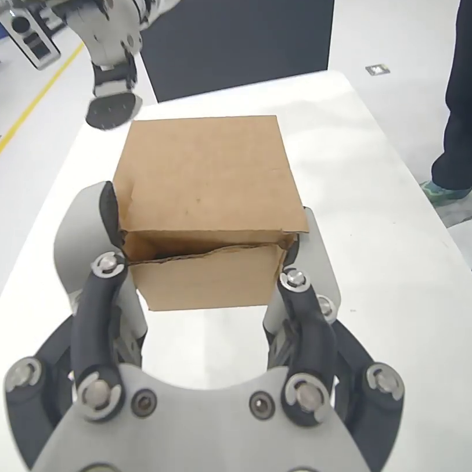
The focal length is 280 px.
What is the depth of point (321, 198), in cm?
38.2
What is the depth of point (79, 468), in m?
0.049
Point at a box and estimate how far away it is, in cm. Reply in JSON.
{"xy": [213, 213], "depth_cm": 11.0}
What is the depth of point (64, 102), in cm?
244.4
